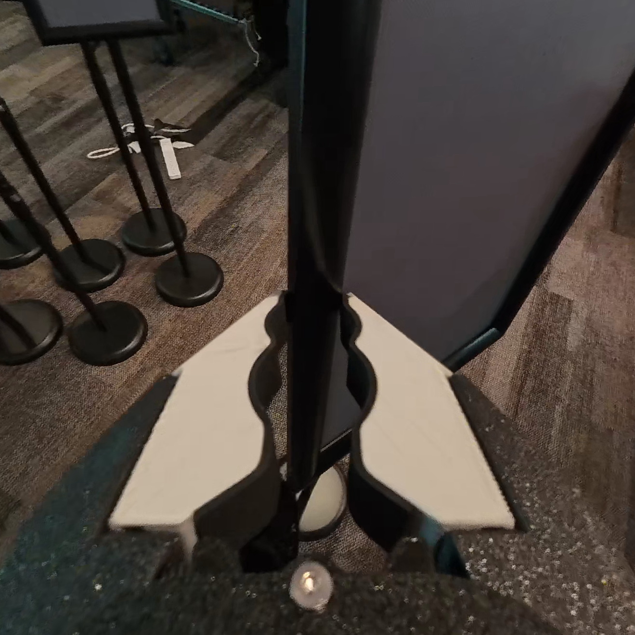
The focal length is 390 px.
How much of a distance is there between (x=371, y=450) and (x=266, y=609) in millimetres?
33

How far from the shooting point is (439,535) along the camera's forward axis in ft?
0.201

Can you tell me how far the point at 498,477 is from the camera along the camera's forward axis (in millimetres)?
69

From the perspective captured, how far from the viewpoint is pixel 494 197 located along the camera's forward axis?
0.198 metres

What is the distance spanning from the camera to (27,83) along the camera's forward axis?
2053mm

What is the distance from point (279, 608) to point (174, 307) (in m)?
1.452

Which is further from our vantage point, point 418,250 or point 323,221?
point 418,250

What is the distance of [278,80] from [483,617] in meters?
2.629

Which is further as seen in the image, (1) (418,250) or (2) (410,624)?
(1) (418,250)

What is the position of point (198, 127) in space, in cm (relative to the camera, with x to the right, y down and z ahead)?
(-59.4, -94.4, 197.0)

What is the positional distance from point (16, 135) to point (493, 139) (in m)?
1.296

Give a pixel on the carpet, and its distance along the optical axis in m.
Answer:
[579,372], 1.391 m

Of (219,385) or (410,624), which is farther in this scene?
(219,385)

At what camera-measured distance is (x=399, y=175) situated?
0.138m

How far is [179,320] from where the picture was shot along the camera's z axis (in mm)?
1378

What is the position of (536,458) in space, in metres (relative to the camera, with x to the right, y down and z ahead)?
(0.042, 0.027, 0.073)

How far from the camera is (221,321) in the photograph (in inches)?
54.65

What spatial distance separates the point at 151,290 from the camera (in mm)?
1435
